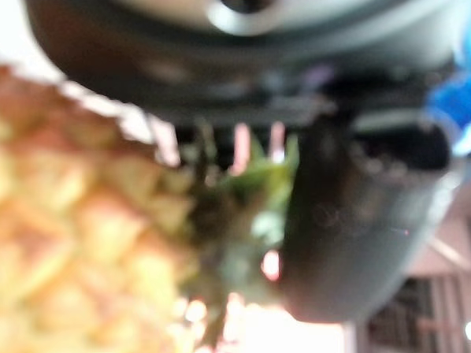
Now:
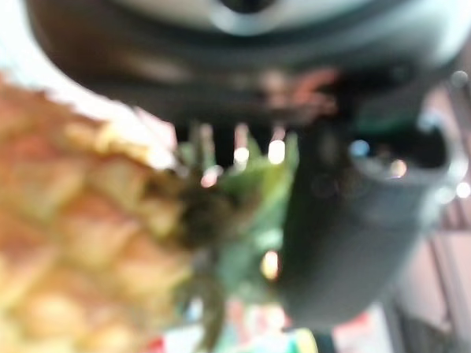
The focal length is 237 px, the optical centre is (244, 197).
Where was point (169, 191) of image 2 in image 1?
moved
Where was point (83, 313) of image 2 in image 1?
moved
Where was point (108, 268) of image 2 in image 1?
moved
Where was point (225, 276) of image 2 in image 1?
moved
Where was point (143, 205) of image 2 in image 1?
moved
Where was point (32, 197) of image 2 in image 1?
moved
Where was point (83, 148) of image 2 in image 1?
moved
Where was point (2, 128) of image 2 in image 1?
moved
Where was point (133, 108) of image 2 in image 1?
moved
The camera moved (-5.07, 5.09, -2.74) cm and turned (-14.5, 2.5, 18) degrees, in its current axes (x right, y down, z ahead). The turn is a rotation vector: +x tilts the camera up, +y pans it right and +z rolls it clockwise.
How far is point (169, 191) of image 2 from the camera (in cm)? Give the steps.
Same point in image 1: it moved, so can't triangulate
Depth ≈ 8.3 cm
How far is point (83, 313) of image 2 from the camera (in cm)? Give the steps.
Same point in image 1: it moved, so can't triangulate
Depth ≈ 6.3 cm
